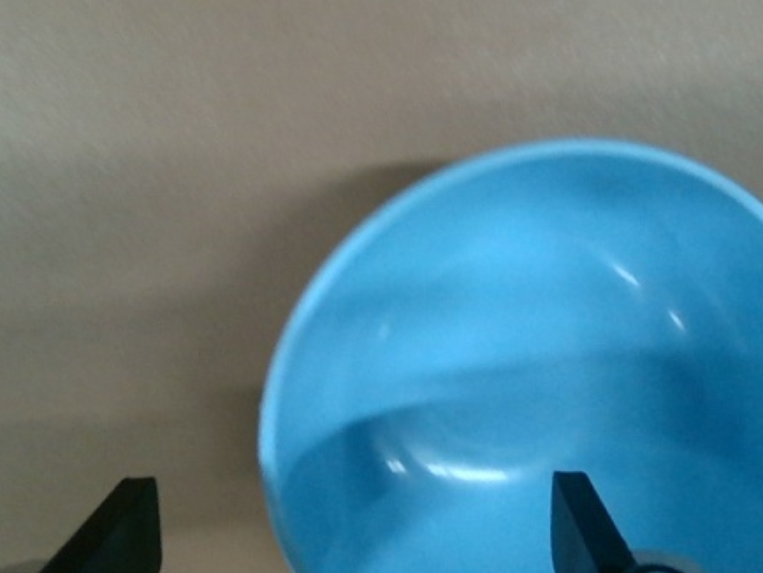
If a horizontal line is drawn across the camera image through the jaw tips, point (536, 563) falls below it.
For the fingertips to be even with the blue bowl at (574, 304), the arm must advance 3 centimetres.
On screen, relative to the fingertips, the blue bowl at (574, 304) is higher.
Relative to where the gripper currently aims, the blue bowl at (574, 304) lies 6 centimetres to the right and 4 centimetres up.
